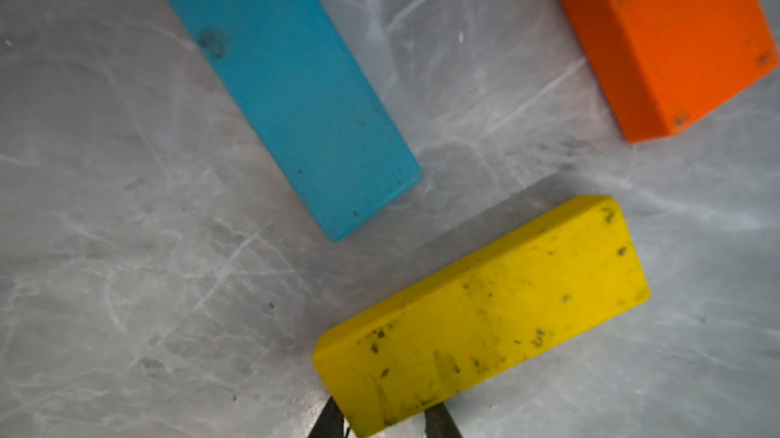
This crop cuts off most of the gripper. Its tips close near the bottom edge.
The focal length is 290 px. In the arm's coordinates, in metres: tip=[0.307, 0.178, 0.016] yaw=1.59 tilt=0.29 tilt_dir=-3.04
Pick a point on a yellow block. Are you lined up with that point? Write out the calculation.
Yellow block: pixel (482, 306)
Going straight down, the gripper lands at: (387, 411)
Error right in the image ≈ 0.026 m
Error up in the image ≈ 0.038 m
Image right, in the arm's axes = (cos(yaw), sin(yaw)) = (cos(1.59), sin(1.59)) = (-0.019, 1.000)
Image up, in the arm's axes = (-sin(yaw), cos(yaw)) = (-1.000, -0.019)
Move = error right * image right + error up * image up = 0.026 * (-0.019, 1.000) + 0.038 * (-1.000, -0.019) = (-0.038, 0.025) m
Goal = tip + move = (0.307, 0.178) + (-0.038, 0.025) = (0.269, 0.203) m
Length of the move = sqrt((-0.038)^2 + 0.025^2) = 0.045 m
Lined up (within 0.02 m)? 0.045 >= 0.02, so no
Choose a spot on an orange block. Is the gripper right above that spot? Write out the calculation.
Orange block: pixel (670, 60)
Going straight down, the gripper lands at: (387, 411)
Error right in the image ≈ 0.068 m
Error up in the image ≈ 0.096 m
Image right, in the arm's axes = (cos(yaw), sin(yaw)) = (cos(1.59), sin(1.59)) = (-0.019, 1.000)
Image up, in the arm's axes = (-sin(yaw), cos(yaw)) = (-1.000, -0.019)
Move = error right * image right + error up * image up = 0.068 * (-0.019, 1.000) + 0.096 * (-1.000, -0.019) = (-0.097, 0.066) m
Goal = tip + move = (0.307, 0.178) + (-0.097, 0.066) = (0.210, 0.244) m
Length of the move = sqrt((-0.097)^2 + 0.066^2) = 0.117 m
Lined up (within 0.02 m)? 0.117 >= 0.02, so no
